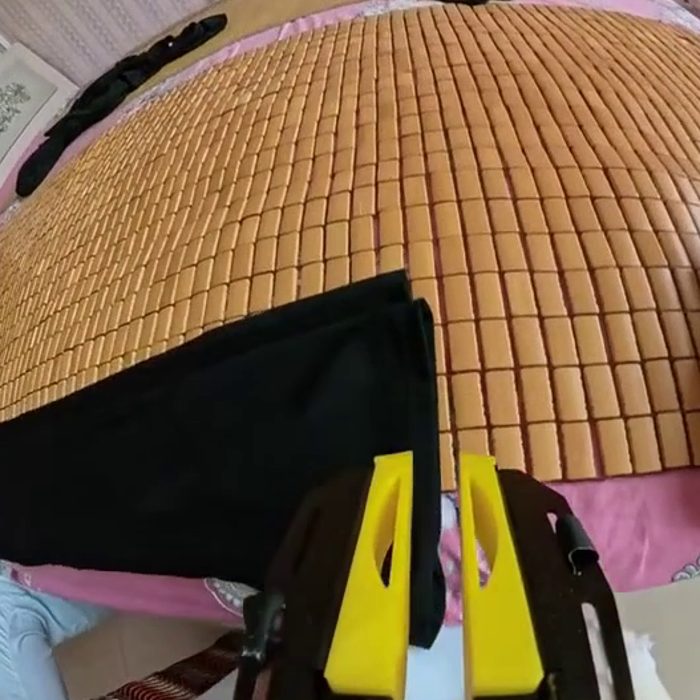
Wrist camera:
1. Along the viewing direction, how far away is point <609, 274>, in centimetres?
25.6 centimetres
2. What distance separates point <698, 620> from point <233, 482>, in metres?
1.019 metres
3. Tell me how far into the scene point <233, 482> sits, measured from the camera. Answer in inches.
11.2 inches
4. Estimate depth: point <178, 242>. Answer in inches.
17.6 inches
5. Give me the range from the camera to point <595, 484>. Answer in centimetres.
20.3 centimetres
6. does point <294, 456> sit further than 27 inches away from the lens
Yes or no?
no
